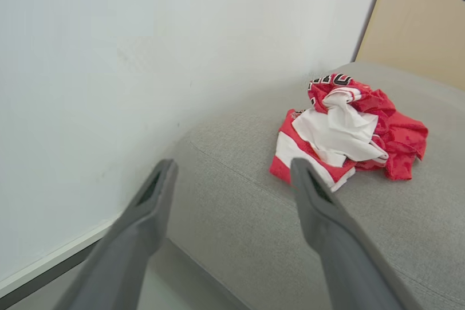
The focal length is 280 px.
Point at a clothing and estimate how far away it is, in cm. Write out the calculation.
Position in the image: (350, 134)
Endpoints: (286, 115), (411, 169)
Apparent size = sqrt((411 - 286)^2 + (169 - 115)^2) = 136 px
Physical size: about 20.7 cm
Distance from the camera = focal length * physical size / apparent size = 280 * 20.7 / 136 = 42.6 cm
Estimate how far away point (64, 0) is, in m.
0.39
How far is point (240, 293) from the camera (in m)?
0.48
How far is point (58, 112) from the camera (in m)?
0.45
